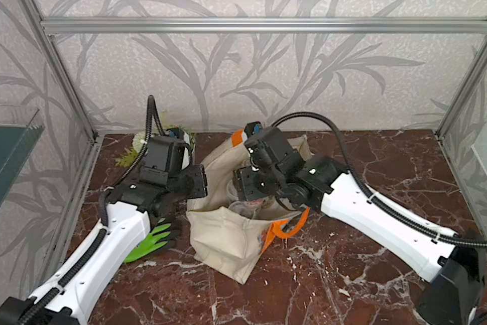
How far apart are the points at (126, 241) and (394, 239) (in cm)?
37.3
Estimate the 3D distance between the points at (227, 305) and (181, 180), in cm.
35.6
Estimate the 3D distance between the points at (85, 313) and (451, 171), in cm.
108.7
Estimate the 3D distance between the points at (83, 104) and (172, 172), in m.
0.683
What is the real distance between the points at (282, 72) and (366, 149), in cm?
37.1
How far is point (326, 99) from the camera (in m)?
1.185
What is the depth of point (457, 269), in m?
0.456
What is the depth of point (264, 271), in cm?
92.6
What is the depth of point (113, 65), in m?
1.070
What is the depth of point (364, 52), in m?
1.056
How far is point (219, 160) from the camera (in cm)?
88.8
